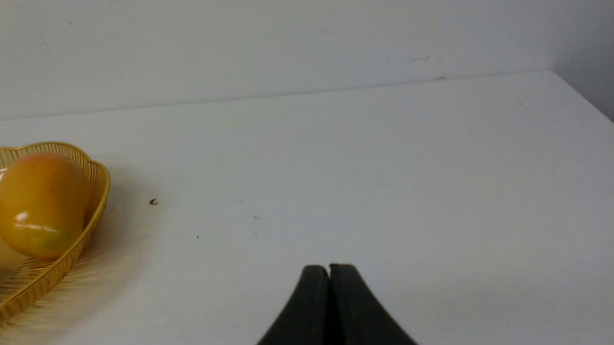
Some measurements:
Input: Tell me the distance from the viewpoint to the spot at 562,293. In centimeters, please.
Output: around 28.1 cm
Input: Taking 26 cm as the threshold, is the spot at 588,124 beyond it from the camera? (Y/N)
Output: Y
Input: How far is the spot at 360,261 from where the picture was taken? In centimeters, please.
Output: around 31.7 cm
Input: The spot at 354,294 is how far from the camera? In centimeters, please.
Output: around 9.6 cm
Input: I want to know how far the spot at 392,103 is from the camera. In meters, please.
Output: around 0.501 m
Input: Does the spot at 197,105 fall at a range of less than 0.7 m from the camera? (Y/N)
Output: Y
